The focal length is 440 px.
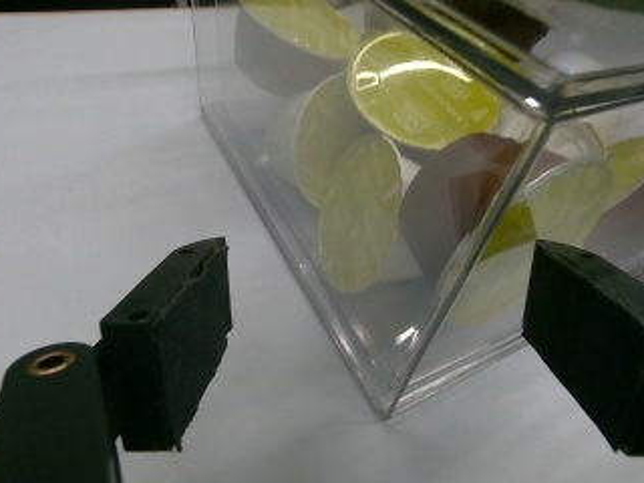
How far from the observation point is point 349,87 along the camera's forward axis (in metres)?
0.101

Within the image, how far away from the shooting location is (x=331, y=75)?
112 mm

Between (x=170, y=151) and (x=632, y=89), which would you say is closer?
(x=632, y=89)

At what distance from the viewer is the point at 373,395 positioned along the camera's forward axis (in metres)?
0.142

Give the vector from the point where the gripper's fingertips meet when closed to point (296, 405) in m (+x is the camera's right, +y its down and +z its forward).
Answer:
(-0.021, 0.045, 0.026)

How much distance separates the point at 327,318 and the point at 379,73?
0.312 feet

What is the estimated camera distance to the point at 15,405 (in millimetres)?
53

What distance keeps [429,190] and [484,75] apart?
28 mm

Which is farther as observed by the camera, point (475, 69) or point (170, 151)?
point (170, 151)

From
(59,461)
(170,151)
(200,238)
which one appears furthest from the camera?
(170,151)

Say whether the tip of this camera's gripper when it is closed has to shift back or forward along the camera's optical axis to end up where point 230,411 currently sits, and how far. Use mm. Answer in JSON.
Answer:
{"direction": "forward", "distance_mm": 22}

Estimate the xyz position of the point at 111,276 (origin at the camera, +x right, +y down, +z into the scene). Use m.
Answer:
(-0.078, 0.013, 0.164)

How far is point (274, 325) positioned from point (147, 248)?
6.1cm

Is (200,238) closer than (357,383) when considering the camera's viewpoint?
No

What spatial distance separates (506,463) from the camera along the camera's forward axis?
0.133 meters

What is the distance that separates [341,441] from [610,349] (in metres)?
0.090

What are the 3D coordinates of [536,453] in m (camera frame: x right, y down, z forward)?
(0.068, 0.068, 0.136)

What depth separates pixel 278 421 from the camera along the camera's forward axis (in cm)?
13.5

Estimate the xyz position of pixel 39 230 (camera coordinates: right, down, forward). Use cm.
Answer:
(-11.2, -0.4, 17.5)

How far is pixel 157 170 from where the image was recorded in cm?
20.7

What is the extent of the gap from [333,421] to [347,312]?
1.53 inches

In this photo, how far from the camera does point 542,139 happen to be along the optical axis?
0.196ft

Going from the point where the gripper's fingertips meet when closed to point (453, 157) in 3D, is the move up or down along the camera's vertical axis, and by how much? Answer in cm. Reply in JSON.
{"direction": "up", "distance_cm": 2.3}

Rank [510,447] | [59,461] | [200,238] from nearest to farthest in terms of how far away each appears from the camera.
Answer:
[59,461], [510,447], [200,238]

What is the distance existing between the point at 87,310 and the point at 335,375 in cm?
8.8

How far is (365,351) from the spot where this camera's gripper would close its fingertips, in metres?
0.051

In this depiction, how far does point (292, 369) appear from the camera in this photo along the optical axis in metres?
0.147
